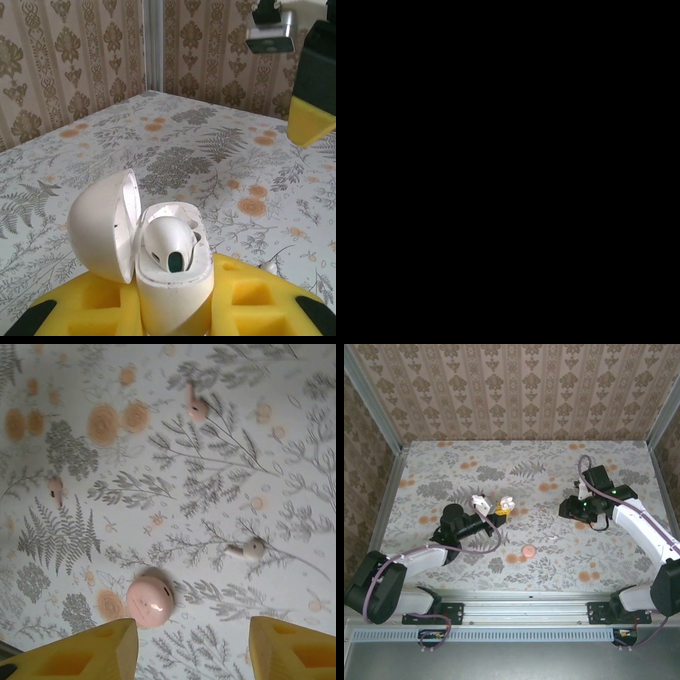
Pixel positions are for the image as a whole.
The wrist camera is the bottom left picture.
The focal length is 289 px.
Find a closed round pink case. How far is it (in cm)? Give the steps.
Position in the image: (150, 599)
Edge pixels: (150, 576), (150, 628)
Size in the image = 628 − 576 = 52 px
Real size ≈ 4.9 cm
Distance = focal length × real size ÷ size in the image = 289 × 4.9 ÷ 52 = 27.2 cm
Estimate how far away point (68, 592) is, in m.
0.353
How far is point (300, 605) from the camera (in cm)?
22.2
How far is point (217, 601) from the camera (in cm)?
25.6
